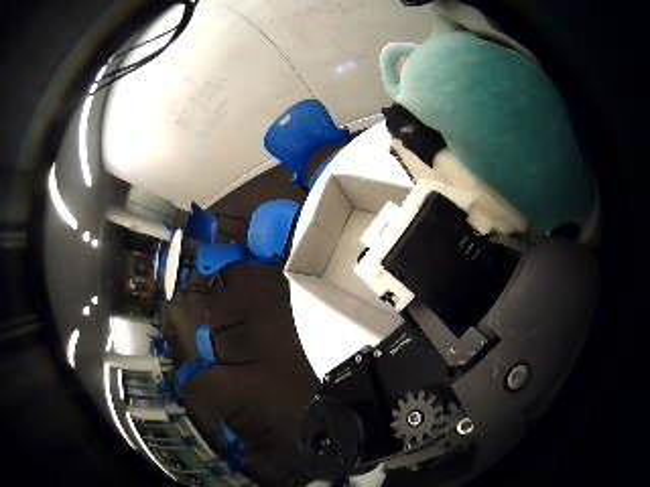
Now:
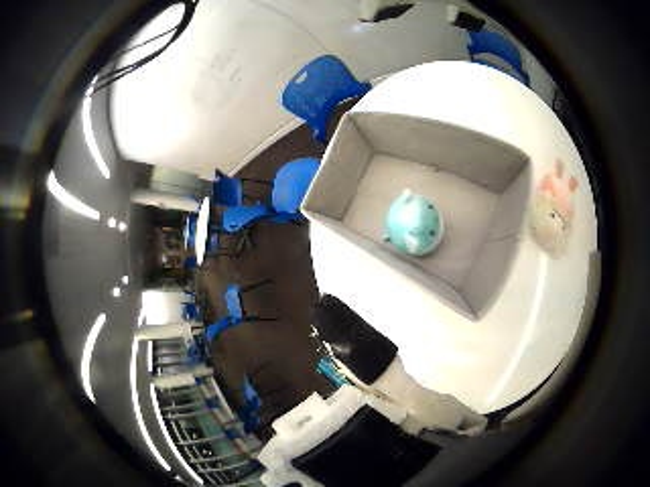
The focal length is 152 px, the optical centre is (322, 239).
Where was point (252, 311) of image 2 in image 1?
[225, 354]
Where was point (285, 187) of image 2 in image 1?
[261, 230]
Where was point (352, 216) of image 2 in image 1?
[332, 271]
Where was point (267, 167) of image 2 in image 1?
[242, 203]
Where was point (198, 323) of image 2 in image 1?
[166, 360]
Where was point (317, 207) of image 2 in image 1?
[300, 269]
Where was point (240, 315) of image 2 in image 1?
[212, 358]
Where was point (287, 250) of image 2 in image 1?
[261, 291]
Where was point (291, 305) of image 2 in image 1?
[266, 349]
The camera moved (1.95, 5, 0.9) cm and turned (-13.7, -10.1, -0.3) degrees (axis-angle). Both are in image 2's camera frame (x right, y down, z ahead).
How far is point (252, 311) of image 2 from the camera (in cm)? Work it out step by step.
Match in image 1: (225, 354)
Lens distortion: too large to triangulate
Depth ≈ 214.9 cm
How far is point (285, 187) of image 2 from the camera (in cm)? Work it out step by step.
Match in image 1: (261, 230)
Lens distortion: small
Corrected for the turn = (261, 230) rotated by (13.7, 10.1, 0.3) degrees = (289, 193)
Disparity in y = 193 - 187 = 6 px, too small to triangulate
Depth ≈ 109.4 cm
